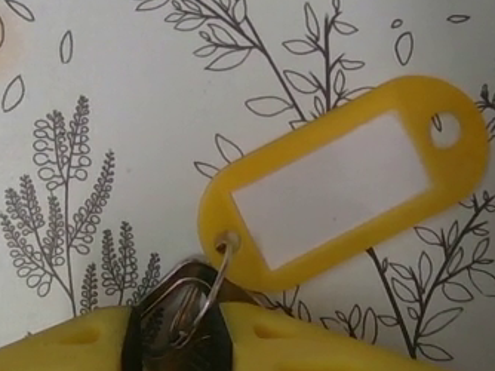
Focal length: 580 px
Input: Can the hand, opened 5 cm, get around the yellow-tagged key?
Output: yes
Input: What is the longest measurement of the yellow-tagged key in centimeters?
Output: 4.4 cm
